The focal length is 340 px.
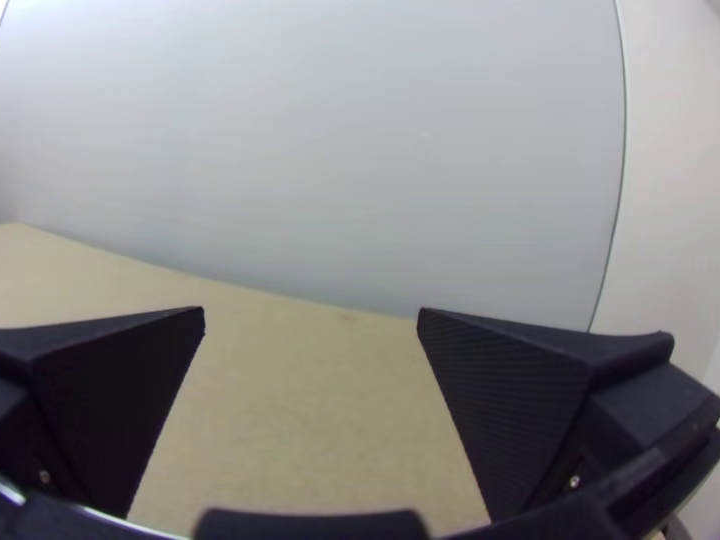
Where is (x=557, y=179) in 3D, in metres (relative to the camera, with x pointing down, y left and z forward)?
(-0.171, -0.416, 0.611)

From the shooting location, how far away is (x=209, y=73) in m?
0.53

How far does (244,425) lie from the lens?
267 millimetres

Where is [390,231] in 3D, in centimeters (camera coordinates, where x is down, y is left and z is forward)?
(-6.9, -5.6, 62.1)

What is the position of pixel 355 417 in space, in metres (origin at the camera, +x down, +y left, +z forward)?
(0.145, 0.001, 0.315)

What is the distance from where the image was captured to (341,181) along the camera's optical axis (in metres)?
0.59

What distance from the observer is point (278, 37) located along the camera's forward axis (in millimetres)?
518

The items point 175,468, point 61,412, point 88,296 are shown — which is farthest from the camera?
point 88,296

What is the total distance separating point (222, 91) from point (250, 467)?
606 millimetres

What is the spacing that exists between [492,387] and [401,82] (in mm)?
604

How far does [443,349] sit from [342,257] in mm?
538

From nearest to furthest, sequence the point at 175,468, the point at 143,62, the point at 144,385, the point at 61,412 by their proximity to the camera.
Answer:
the point at 61,412, the point at 144,385, the point at 175,468, the point at 143,62

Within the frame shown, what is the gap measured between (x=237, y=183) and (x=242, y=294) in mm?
205

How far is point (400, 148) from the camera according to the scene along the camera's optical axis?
584 millimetres

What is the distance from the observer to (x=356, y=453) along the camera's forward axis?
0.868 feet

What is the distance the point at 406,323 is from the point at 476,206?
25.3 cm

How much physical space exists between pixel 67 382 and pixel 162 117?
681 mm

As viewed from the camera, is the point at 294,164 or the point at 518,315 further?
the point at 518,315

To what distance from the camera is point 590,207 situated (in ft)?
2.07

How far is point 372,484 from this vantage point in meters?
0.23

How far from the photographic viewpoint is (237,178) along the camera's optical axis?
585 millimetres

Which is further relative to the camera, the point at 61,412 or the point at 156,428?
the point at 156,428
